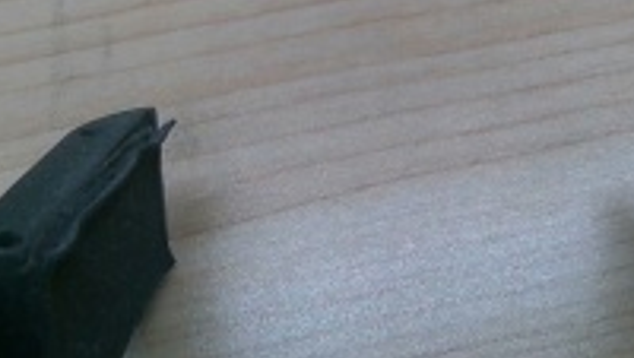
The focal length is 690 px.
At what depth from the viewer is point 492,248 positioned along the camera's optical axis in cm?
11.1

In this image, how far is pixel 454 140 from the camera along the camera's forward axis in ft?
0.387

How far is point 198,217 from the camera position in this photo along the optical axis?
0.115m

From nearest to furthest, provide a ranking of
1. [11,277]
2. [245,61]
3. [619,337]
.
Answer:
[11,277]
[619,337]
[245,61]

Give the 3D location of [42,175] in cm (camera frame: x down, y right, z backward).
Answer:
(-0.1, -3.0, -7.6)

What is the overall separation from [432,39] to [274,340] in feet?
0.197

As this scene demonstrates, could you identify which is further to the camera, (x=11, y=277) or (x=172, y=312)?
(x=172, y=312)

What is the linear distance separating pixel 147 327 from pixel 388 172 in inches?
1.79

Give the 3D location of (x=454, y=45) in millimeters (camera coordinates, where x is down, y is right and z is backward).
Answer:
(-25, 26, -125)

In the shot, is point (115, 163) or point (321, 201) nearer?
point (115, 163)

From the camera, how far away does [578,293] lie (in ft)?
0.353

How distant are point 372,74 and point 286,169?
0.024 m

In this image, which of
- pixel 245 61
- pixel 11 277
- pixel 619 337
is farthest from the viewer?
pixel 245 61

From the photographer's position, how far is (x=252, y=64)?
0.125 metres

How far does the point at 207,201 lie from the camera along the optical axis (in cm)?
11.6

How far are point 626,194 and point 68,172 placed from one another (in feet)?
0.285

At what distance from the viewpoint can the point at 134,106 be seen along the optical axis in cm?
12.3

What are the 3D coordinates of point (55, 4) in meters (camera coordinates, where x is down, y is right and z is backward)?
(-0.034, -0.050, -0.132)

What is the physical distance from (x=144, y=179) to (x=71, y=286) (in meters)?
0.019

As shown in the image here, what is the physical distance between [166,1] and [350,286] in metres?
0.065

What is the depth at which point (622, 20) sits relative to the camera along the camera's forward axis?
0.409 ft

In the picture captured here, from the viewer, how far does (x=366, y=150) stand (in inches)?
4.65
